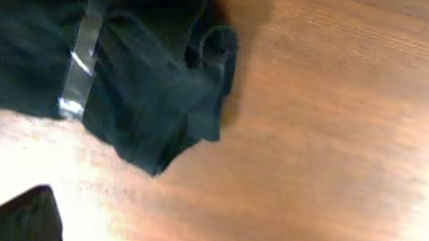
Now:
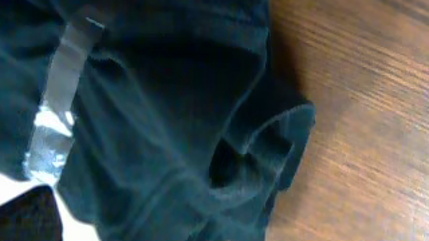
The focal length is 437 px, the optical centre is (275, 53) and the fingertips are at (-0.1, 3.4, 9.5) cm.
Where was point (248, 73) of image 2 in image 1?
[197, 7]
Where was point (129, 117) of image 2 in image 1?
[132, 48]
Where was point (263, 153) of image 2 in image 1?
[210, 56]
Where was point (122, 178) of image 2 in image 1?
[128, 95]
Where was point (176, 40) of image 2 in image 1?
out of view
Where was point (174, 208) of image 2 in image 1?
[162, 109]
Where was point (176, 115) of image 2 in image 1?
[162, 33]
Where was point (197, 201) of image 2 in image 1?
[176, 101]
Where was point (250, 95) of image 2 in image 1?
[198, 20]
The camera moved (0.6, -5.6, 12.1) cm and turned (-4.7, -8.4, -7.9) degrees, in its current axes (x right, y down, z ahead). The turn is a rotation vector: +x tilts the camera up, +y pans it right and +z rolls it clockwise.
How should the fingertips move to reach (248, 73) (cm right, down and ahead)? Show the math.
In image 1: (197, 7)
Lens distortion: small
With the camera's turn undone = (197, 7) rotated by (4.7, 8.4, 7.9) degrees = (271, -35)
Shift in y = -35 − 73 = -108 px
Pixels from centre = -35 − 53 = -88 px
Depth = (focal length × move down − pixels from centre × move ahead) ÷ shift = (437 × (-5.6) − (-88) × 12.1) ÷ (-108) = (-2447.2 − (-1064.8)) ÷ (-108) = -1382.4 ÷ (-108) = 12.8 cm
Right of the camera = (x − centre x) × depth ÷ focal length = (248 − 275) × 12.8 ÷ 437 = -0.8 cm
Down from the camera = (y − centre y) × depth ÷ focal length = (73 − 53) × 12.8 ÷ 437 = 0.6 cm
Offset = (right, down, depth) − fingertips = (-0.8, 0.6, 12.8) − (-0.1, 3.4, 9.5) = (-0.7, -2.8, 3.3) cm
Would closing now pinch that exact spot? no
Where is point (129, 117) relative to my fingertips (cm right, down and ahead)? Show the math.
In image 1: (132, 48)
Lens distortion: small
With the camera's turn undone = (132, 48) rotated by (4.7, 8.4, 7.9) degrees = (204, -2)
Shift in y = -2 − 117 = -119 px
Pixels from centre = -2 − 53 = -55 px
Depth = (focal length × move down − pixels from centre × move ahead) ÷ shift = (437 × (-5.6) − (-55) × 12.1) ÷ (-119) = (-2447.2 − (-665.5)) ÷ (-119) = -1781.7 ÷ (-119) = 15.0 cm
Right of the camera = (x − centre x) × depth ÷ focal length = (129 − 275) × 15.0 ÷ 437 = -5.0 cm
Down from the camera = (y − centre y) × depth ÷ focal length = (117 − 53) × 15.0 ÷ 437 = 2.2 cm
Offset = (right, down, depth) − fingertips = (-5.0, 2.2, 15.0) − (-0.1, 3.4, 9.5) = (-4.9, -1.2, 5.5) cm
Would closing now pinch that exact spot? no
